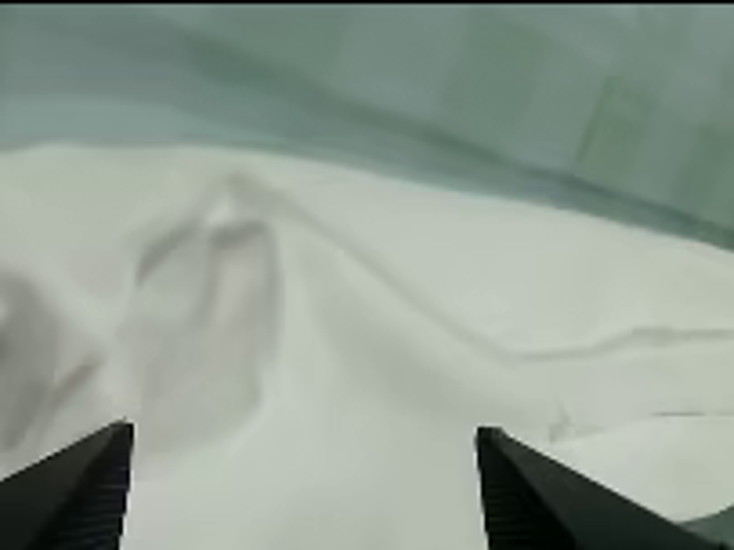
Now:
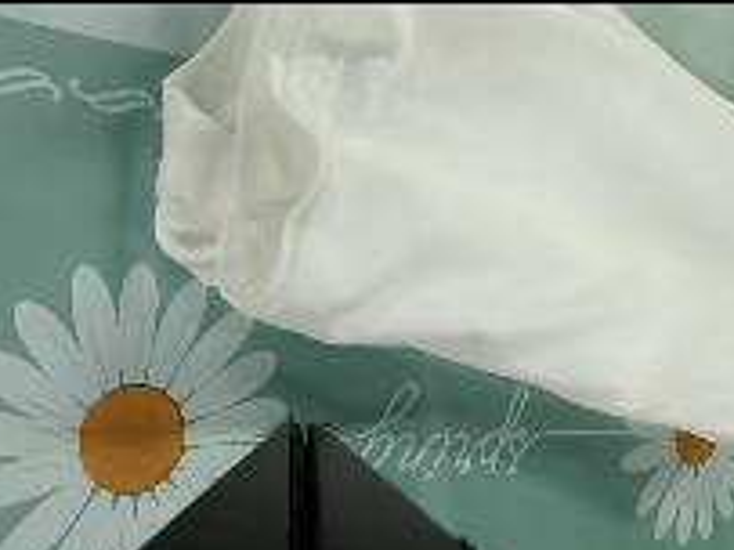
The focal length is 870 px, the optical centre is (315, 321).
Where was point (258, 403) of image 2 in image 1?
out of view
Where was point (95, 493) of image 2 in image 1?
out of view
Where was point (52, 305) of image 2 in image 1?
out of view
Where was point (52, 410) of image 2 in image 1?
out of view
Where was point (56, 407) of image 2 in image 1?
out of view
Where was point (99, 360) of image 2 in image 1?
out of view
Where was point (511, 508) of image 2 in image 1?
out of view
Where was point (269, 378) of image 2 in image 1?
out of view
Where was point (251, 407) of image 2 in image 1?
out of view
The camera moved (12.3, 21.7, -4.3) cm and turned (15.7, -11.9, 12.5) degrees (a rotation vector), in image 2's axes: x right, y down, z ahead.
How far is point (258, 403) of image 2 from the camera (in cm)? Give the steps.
Match in image 1: out of view, so can't triangulate
Depth by eye ~ 32.2 cm
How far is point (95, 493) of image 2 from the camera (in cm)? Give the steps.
Match in image 1: out of view, so can't triangulate
Depth by eye ~ 29.1 cm
